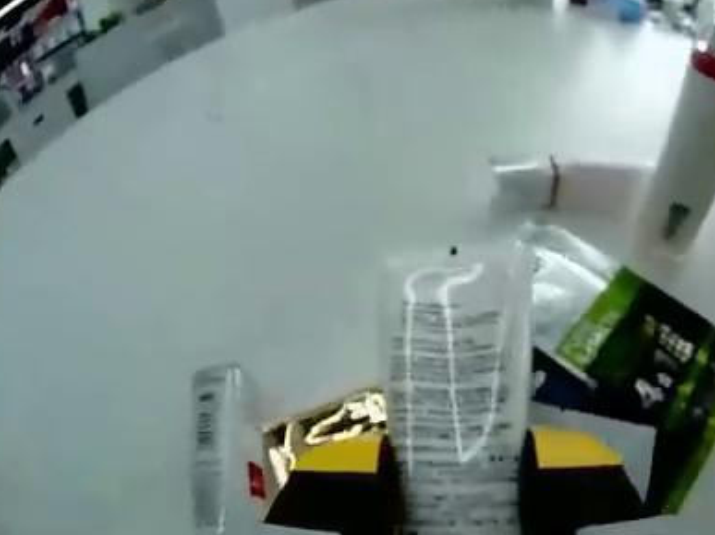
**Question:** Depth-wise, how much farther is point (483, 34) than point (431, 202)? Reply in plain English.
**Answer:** The gap is 27.5 centimeters.

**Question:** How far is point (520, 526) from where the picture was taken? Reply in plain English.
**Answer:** The camera is 8.2 centimeters from point (520, 526).

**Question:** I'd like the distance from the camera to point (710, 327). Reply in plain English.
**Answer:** Maybe 14.5 centimeters.

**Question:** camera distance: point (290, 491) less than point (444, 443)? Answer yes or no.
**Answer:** Yes

